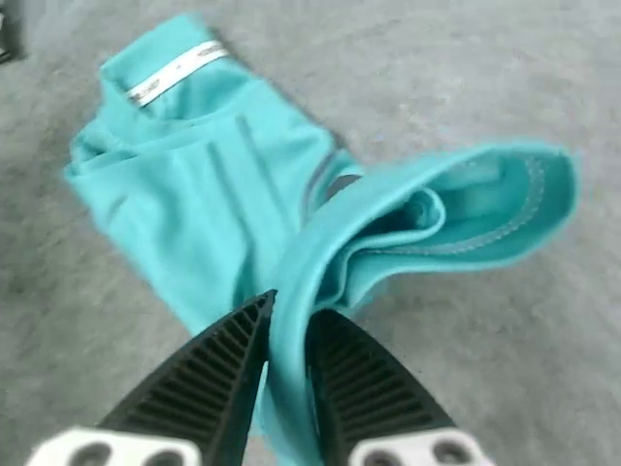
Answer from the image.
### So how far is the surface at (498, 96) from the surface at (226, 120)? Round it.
0.16 m.

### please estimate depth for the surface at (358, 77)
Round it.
0.26 m.

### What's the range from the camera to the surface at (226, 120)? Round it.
0.23 m.

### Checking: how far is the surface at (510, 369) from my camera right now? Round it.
0.26 m.

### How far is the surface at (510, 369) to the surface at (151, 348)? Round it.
0.21 m.

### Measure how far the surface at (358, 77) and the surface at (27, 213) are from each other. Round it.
0.20 m.

